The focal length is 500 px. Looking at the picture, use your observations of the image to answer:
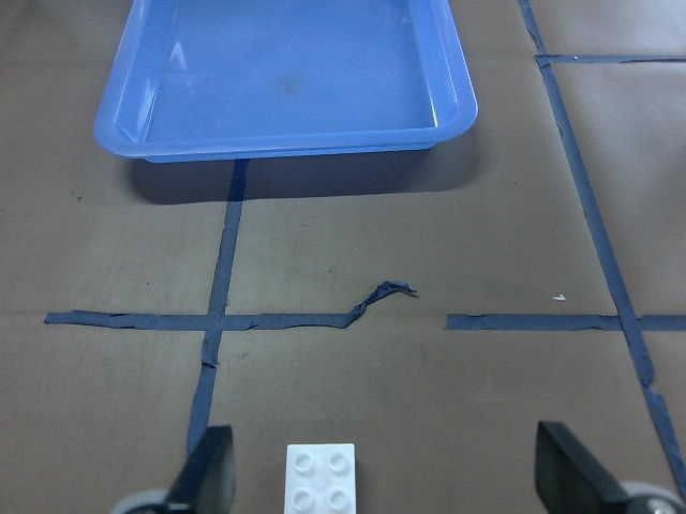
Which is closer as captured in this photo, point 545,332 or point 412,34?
point 545,332

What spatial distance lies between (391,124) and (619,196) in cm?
16.6

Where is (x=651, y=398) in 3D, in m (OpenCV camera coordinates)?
(0.162, 0.075, 0.263)

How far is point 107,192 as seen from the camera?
1.141 feet

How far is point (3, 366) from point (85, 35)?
0.316m

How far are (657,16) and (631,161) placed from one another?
19.2 centimetres

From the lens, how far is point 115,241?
325mm

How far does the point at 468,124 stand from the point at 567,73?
0.462 ft

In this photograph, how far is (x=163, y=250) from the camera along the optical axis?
12.62 inches

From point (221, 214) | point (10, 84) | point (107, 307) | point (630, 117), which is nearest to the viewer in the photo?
point (107, 307)

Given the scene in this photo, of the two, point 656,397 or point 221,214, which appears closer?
point 656,397

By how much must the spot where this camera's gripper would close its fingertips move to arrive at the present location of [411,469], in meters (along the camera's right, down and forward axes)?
(0.021, 0.048, 0.087)

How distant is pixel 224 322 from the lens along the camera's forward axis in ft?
0.958

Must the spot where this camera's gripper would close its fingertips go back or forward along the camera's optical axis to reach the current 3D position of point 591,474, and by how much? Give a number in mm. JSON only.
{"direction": "back", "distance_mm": 45}

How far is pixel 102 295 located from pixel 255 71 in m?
0.222

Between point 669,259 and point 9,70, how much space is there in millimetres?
531

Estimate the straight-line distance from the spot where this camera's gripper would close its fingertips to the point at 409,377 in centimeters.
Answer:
11.5

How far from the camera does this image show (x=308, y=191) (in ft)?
1.130

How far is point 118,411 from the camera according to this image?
0.871 ft

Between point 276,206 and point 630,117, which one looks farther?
point 630,117

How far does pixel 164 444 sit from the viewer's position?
25.6cm

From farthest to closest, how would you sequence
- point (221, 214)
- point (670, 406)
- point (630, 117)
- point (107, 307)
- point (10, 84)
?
point (10, 84) > point (630, 117) > point (221, 214) > point (107, 307) > point (670, 406)

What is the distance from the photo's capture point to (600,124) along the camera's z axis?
0.373 meters

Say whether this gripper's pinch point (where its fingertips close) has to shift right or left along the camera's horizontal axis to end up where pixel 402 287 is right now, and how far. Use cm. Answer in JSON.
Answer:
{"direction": "right", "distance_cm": 2.3}

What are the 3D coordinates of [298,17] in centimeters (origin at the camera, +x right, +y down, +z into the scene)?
(-4.3, -21.8, 45.4)

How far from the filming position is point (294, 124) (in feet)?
1.243

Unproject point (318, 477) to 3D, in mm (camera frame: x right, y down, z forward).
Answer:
(-12, 100, 227)
